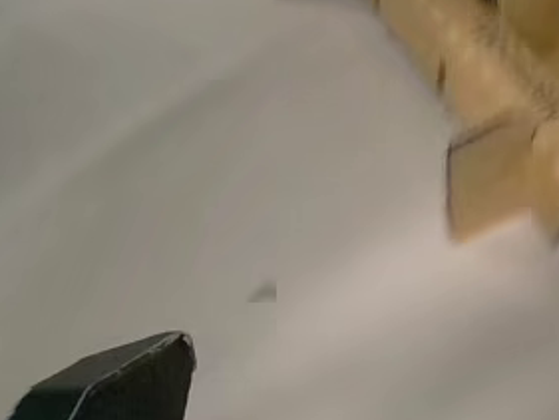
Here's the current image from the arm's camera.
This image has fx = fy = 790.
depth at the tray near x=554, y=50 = 10 inches
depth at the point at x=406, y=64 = 12 inches
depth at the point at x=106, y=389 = 3 inches
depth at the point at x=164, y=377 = 4 inches
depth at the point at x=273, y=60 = 12 inches
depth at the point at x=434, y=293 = 9 inches
